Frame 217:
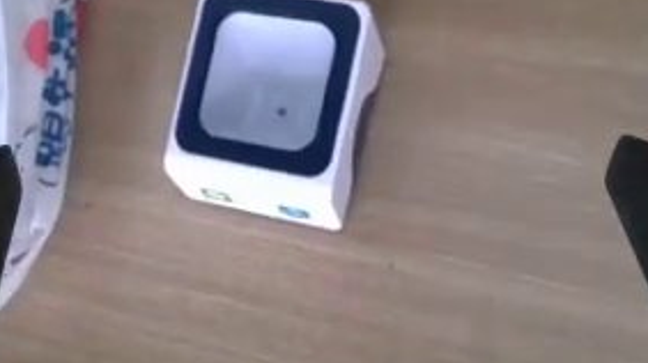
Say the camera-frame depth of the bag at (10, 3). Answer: It's roughly 37.5 cm from the lens.
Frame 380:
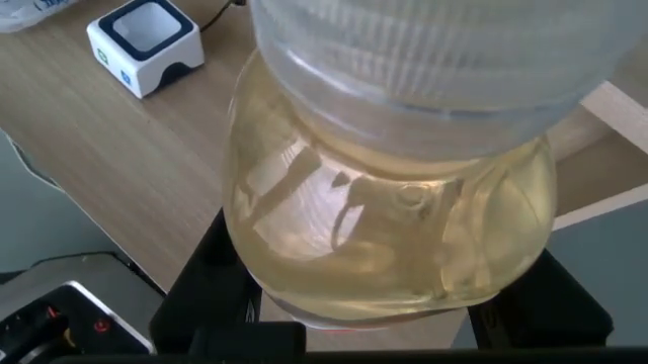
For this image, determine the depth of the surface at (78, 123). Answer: It's 40.6 cm away.
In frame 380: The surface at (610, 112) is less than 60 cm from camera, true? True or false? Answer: true
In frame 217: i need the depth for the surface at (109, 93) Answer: I'd say 46.6 cm.
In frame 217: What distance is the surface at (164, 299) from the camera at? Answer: That's 42.9 cm.
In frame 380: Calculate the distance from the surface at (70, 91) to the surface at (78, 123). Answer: Somewhere around 5.2 cm.
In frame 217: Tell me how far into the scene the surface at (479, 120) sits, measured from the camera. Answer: About 43.0 cm from the camera.
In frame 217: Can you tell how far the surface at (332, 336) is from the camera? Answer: 41.1 cm from the camera.
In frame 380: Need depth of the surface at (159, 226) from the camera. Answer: The camera is 37.9 cm from the surface at (159, 226).
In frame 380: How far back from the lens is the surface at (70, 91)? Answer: The depth is 42.2 cm.
